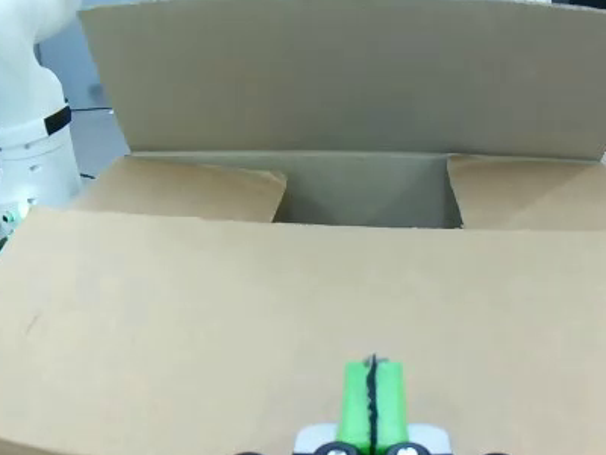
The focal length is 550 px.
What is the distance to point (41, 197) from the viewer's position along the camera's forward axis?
2.231 ft

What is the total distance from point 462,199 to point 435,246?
7.9 centimetres

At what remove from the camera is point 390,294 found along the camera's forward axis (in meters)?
0.211

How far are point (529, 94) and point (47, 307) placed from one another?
0.957 feet

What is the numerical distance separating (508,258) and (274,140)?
18.5 centimetres

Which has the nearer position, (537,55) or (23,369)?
(23,369)

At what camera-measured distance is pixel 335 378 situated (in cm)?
17.7

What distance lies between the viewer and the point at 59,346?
0.633 feet

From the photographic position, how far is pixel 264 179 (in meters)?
0.357

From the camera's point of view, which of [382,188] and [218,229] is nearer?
[218,229]

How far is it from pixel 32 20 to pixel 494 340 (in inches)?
25.31

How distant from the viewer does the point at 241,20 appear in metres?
0.289

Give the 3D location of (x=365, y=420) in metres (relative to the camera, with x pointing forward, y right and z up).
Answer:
(0.127, 0.015, -0.048)

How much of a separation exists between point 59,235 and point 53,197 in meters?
0.487

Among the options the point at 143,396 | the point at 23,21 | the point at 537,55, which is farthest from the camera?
the point at 23,21

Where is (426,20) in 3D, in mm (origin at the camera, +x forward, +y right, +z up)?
(280, 67, 115)

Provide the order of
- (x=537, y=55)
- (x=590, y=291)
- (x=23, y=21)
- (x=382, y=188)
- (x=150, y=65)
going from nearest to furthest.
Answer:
(x=590, y=291) → (x=537, y=55) → (x=150, y=65) → (x=382, y=188) → (x=23, y=21)

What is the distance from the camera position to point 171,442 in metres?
0.157

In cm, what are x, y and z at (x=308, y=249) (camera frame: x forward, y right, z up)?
(24.0, 0.2, -1.0)

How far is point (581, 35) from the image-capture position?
0.273 metres

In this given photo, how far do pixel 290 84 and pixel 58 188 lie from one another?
498mm

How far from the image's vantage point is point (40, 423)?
0.529 ft

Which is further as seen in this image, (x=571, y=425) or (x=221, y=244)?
(x=221, y=244)
